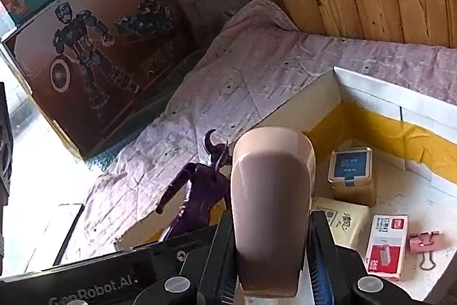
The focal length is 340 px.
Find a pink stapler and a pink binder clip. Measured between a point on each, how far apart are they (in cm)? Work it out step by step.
Pink stapler: pixel (269, 210), depth ≈ 9.4 cm
Pink binder clip: pixel (427, 246), depth ≈ 29.4 cm
Difference in the image plane ≈ 17.8 cm
Depth difference = 29.4 - 9.4 = 20.0 cm
Distance = √(difference in the image plane² + depth difference²) = √(17.8² + 20.0²) = 26.8 cm
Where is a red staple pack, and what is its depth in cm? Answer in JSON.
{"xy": [387, 238], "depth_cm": 30.6}
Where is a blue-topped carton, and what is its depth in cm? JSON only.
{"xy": [352, 173], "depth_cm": 34.2}
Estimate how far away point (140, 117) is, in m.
0.712
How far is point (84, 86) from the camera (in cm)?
64.5
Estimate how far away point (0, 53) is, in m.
0.491
